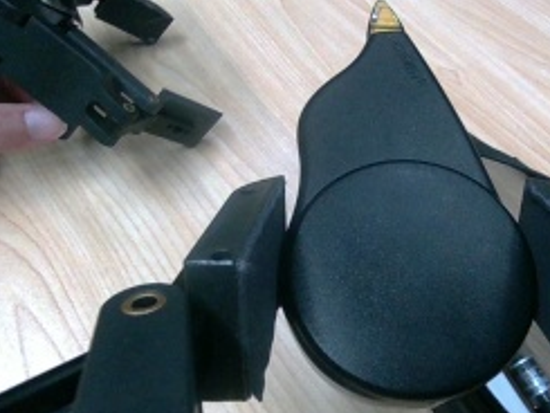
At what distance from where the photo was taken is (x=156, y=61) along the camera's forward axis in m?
0.33

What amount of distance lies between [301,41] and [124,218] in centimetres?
17.3

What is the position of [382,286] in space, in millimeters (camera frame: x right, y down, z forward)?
(19, 14, 85)

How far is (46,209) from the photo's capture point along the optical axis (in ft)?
0.86

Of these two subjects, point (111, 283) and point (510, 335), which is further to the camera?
point (111, 283)

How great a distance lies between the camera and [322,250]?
3.50 inches

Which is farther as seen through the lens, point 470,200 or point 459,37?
point 459,37

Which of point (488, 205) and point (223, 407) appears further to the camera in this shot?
point (223, 407)

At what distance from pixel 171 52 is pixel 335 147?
0.25 m

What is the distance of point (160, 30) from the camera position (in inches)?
12.86

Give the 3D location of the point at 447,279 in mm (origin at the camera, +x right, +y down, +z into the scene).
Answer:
(31, 13, 84)

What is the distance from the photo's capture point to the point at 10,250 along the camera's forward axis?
248 mm

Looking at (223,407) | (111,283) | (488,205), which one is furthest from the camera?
(111,283)

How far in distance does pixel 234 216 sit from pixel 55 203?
0.20 metres

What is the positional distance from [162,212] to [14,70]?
0.09 m

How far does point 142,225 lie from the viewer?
10.05 inches

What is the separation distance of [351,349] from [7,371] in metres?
0.18

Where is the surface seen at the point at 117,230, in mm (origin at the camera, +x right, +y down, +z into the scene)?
(-75, 11, 254)

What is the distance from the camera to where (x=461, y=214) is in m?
0.09

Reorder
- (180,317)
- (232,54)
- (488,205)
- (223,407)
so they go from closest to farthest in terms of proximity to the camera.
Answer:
(180,317) < (488,205) < (223,407) < (232,54)

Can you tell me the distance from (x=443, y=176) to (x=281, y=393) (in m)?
0.15

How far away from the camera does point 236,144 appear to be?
0.29 m

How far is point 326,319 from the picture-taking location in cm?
8.4
